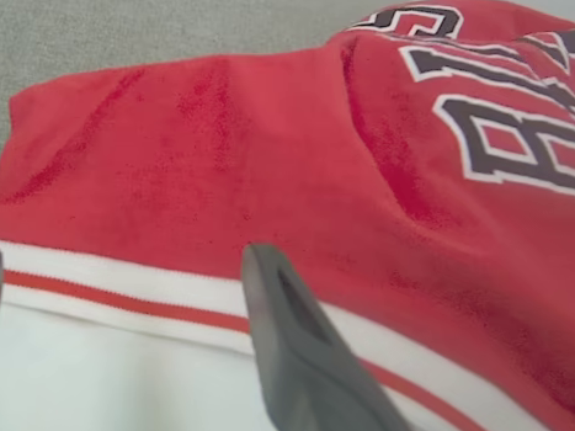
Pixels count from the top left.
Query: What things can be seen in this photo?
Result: Red lettered fabric, grey gripper finger, pale surface, grey textured background
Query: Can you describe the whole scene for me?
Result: A soft red piece of fabric with large black letters outlined in white lies spread across the view, edged with a white band that has a red stripe. A grey gripper finger reaches in from the bottom, in front of the fabric. A grey textured surface shows at the top and a plain pale area at the lower left.
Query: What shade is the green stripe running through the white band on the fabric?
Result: The stripe in the white band is red, not green.
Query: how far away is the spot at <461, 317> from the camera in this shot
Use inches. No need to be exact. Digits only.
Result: 6
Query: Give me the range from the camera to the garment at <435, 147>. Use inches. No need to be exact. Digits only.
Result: 7
